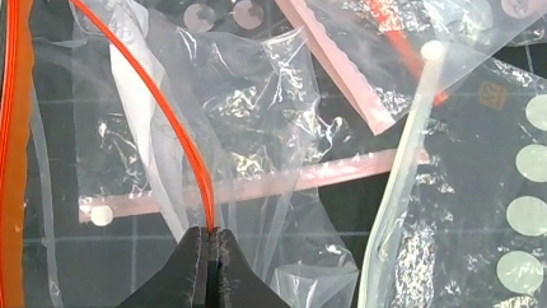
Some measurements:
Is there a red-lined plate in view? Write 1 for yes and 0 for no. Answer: 0
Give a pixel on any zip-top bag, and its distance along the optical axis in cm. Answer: column 191, row 96, 37.6 cm
